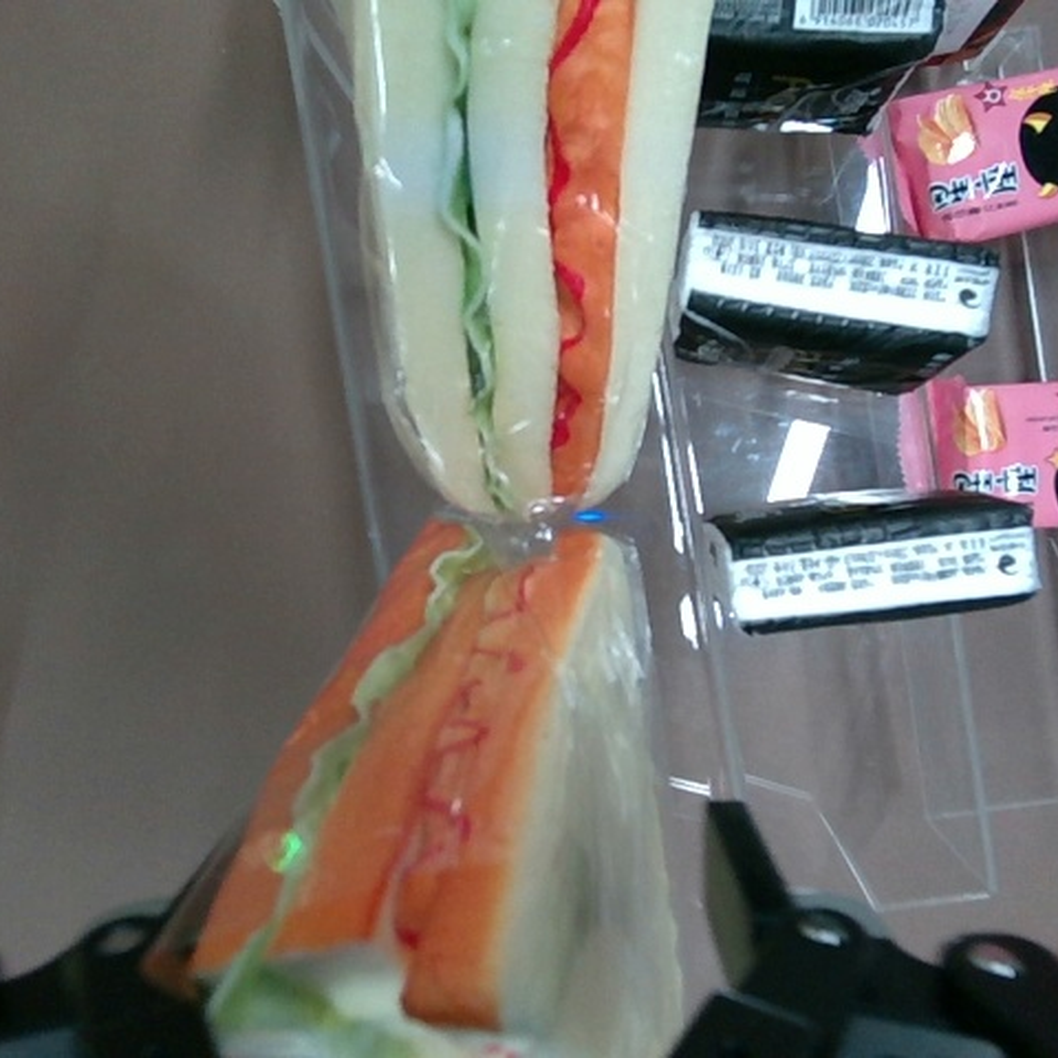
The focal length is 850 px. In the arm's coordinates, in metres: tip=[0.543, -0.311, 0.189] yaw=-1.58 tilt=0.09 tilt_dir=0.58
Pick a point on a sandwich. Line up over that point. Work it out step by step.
Sandwich: at (527, 126)
Spot straight below the gripper: (505, 821)
Error right in the image: about 0.008 m
Error up in the image: about 0.117 m
Image right, in the arm's axes = (cos(yaw), sin(yaw)) = (cos(-1.58), sin(-1.58)) = (-0.009, -1.000)
Image up, in the arm's axes = (-sin(yaw), cos(yaw)) = (1.000, -0.009)
Move = error right * image right + error up * image up = 0.008 * (-0.009, -1.000) + 0.117 * (1.000, -0.009) = (0.117, -0.009) m
Goal = tip + move = (0.543, -0.311) + (0.117, -0.009) = (0.660, -0.320) m
Distance to move = sqrt(0.117^2 + (-0.009)^2) = 0.117 m
Lined up to begin with (within 0.02 m)? 0.117 >= 0.02, so no
